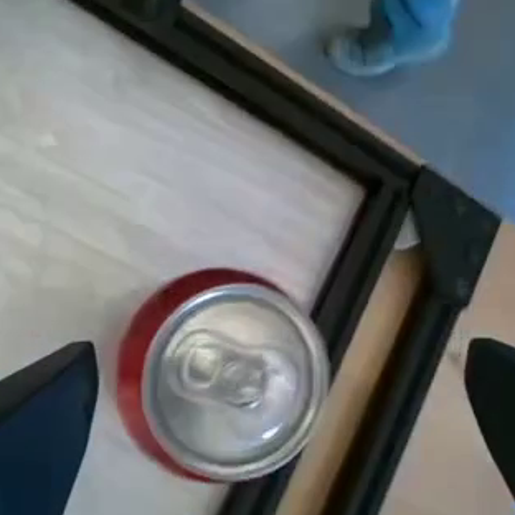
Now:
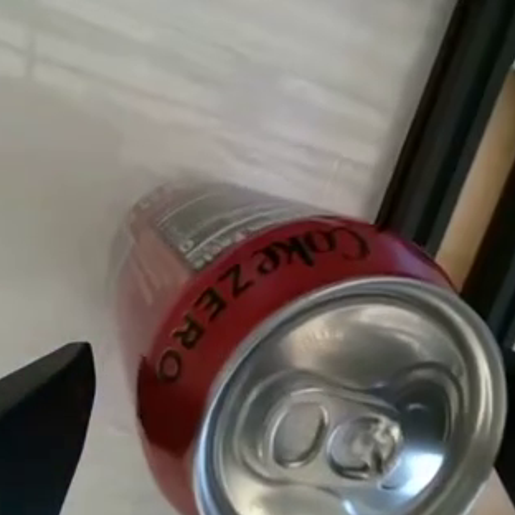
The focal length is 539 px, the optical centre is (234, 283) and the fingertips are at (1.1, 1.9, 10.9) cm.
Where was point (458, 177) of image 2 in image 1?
[355, 319]
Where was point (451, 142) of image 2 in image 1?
[350, 288]
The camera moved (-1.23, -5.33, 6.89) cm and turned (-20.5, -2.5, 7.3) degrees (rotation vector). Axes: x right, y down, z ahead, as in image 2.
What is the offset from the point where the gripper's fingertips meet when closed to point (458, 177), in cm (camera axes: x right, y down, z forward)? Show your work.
Same point in image 1: (355, 319)
Lens distortion: small
With the camera's turn undone = (355, 319) rotated by (20.5, 2.5, -7.3) degrees = (377, 103)
Shift in x = 377 − 458 = -81 px
Pixels from centre = 377 − 234 = 143 px
Depth = (focal length × move right − pixels from centre × move ahead) ÷ shift = (539 × (-1.23) − 143 × 6.89) ÷ (-81) = (-662.97 − 985.27) ÷ (-81) = -1648.24 ÷ (-81) = 20.3 cm
Right of the camera = (x − centre x) × depth ÷ focal length = (458 − 234) × 20.3 ÷ 539 = 8.4 cm
Down from the camera = (y − centre y) × depth ÷ focal length = (177 − 283) × 20.3 ÷ 539 = -4.0 cm
Offset = (right, down, depth) − fingertips = (8.4, -4.0, 20.3) − (1.1, 1.9, 10.9) = (7.3, -5.9, 9.4) cm
Between the fingers? no
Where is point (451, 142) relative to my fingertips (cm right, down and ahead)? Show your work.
Same point in image 1: (350, 288)
Lens distortion: small
With the camera's turn undone = (350, 288) rotated by (20.5, 2.5, -7.3) degrees = (371, 68)
Shift in x = 371 − 451 = -80 px
Pixels from centre = 371 − 234 = 137 px
Depth = (focal length × move right − pixels from centre × move ahead) ÷ shift = (539 × (-1.23) − 137 × 6.89) ÷ (-80) = (-662.97 − 943.93) ÷ (-80) = -1606.9 ÷ (-80) = 20.1 cm
Right of the camera = (x − centre x) × depth ÷ focal length = (451 − 234) × 20.1 ÷ 539 = 8.1 cm
Down from the camera = (y − centre y) × depth ÷ focal length = (142 − 283) × 20.1 ÷ 539 = -5.3 cm
Offset = (right, down, depth) − fingertips = (8.1, -5.3, 20.1) − (1.1, 1.9, 10.9) = (7.0, -7.2, 9.2) cm
Between the fingers? no
